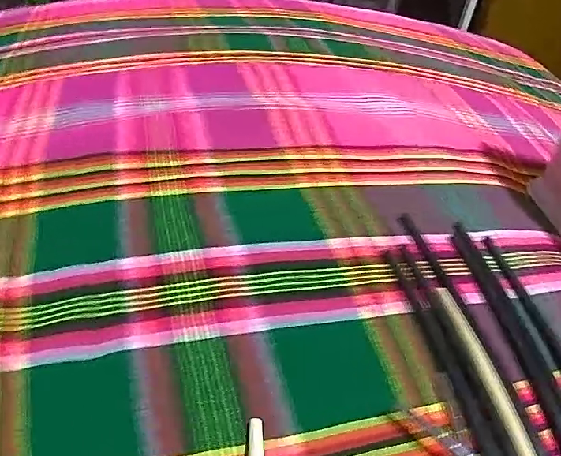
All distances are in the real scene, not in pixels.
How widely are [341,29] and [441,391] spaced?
376mm

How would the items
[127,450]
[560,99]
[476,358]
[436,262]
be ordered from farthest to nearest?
[560,99]
[436,262]
[476,358]
[127,450]

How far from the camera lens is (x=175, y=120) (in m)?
0.249

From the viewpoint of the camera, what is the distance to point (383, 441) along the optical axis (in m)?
0.134

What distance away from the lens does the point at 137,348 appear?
0.472 ft

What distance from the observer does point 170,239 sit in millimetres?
182

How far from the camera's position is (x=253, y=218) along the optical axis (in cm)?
19.8

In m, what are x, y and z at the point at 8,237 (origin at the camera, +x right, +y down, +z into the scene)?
(-0.106, -0.002, 0.171)

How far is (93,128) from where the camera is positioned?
0.235m

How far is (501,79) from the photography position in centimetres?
44.1

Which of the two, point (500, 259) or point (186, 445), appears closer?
point (186, 445)

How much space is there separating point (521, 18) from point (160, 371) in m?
1.677

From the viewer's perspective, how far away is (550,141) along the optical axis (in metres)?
0.344

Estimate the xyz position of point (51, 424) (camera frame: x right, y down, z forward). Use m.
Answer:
(-0.066, 0.053, 0.119)

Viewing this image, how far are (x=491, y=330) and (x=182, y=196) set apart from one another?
5.39 inches

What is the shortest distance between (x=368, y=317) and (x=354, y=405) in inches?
1.46

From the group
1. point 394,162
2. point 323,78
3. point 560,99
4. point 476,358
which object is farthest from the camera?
point 560,99

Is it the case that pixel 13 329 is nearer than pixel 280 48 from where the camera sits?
Yes

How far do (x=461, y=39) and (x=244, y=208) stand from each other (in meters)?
0.481

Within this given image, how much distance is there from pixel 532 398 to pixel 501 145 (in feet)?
0.658

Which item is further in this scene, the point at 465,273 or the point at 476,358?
the point at 465,273

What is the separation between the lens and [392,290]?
0.182m

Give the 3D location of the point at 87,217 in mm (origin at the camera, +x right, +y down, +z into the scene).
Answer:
(-77, -7, 185)
